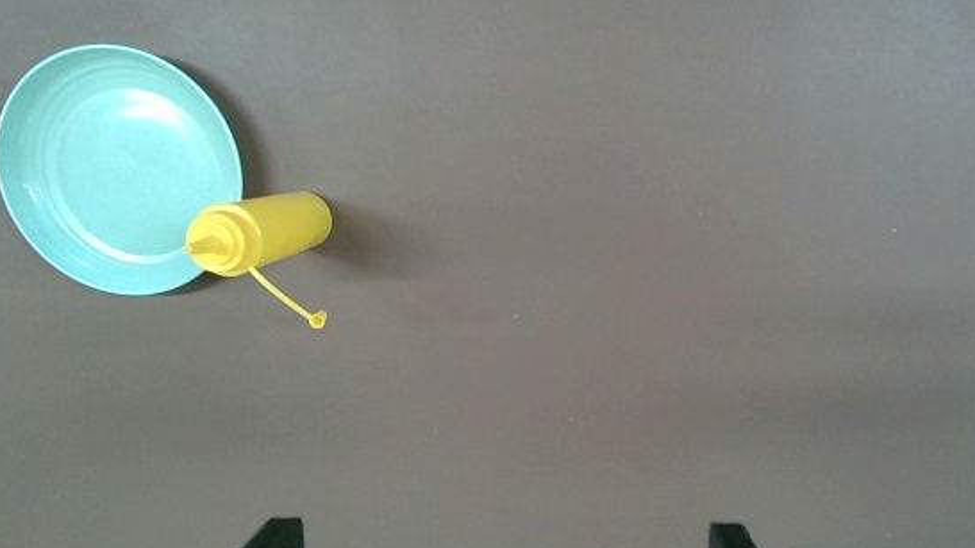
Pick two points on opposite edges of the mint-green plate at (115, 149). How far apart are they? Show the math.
Actual size ≈ 19.8 cm
Edges: (59, 271), (168, 63)
Apparent size = √((168 - 59)² + (271 - 63)²) = 235 px
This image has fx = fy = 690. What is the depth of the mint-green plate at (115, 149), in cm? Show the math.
Distance = focal length × actual size / apparent size = 690 × 19.8 / 235 = 58.1 cm
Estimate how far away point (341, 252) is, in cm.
58.4
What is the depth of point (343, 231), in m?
0.580
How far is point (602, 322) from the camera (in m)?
0.590
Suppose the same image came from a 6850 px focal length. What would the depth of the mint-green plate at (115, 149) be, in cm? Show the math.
Distance = focal length × actual size / apparent size = 6850 × 19.8 / 235 = 577.1 cm
